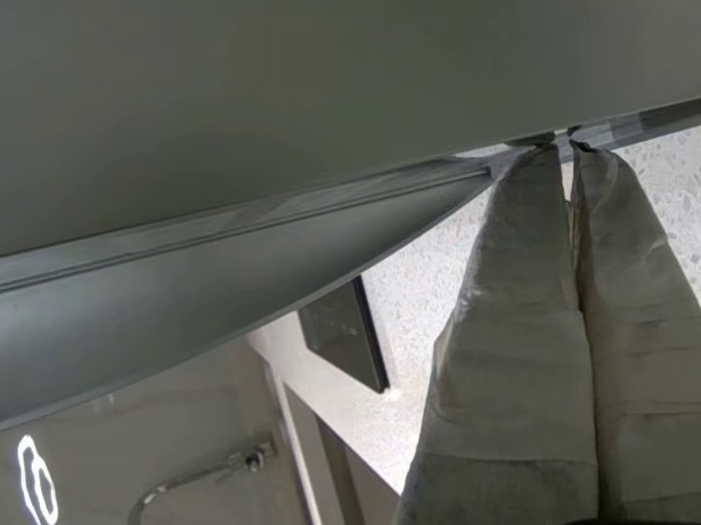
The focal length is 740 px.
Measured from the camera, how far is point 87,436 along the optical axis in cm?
181.5

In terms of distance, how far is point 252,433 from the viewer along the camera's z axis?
185.9 cm

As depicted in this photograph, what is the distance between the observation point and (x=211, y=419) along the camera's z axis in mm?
1853

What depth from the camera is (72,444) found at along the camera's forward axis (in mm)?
1810

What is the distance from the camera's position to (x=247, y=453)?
1.850 metres
